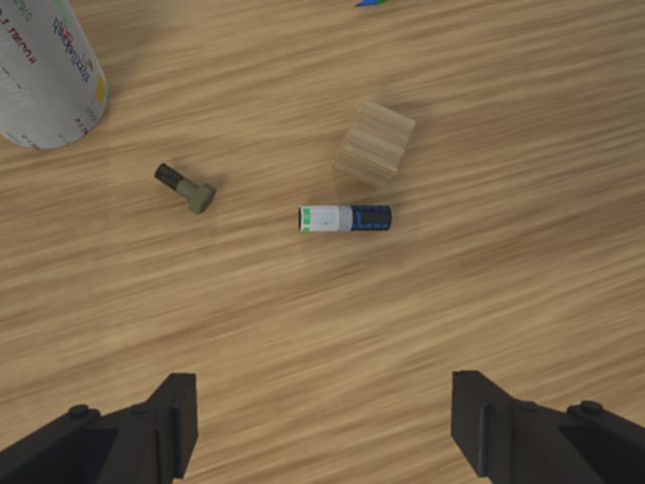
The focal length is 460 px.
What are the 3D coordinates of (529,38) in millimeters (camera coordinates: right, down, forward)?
(134, -133, 313)

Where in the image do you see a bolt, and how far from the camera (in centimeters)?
[186,189], 23.8 centimeters

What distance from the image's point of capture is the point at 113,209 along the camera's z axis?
0.791ft

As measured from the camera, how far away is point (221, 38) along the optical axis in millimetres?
274

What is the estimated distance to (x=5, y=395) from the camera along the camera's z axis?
0.700 ft

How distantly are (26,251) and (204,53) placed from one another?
0.150 m

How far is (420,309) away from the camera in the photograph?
262mm

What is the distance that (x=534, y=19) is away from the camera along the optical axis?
1.041 feet

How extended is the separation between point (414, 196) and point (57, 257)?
0.201 meters

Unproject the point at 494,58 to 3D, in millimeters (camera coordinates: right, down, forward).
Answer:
(109, -117, 305)

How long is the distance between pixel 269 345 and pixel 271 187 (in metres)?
0.088

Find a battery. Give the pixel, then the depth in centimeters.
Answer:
(344, 218), 25.0 centimeters

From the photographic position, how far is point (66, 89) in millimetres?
204

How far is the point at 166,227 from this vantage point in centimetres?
24.5

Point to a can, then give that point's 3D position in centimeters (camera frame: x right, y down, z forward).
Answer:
(4, 62), at (-12.3, -6.9, 16.7)

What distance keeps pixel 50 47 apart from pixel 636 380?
343 millimetres

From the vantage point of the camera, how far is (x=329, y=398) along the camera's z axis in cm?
24.3
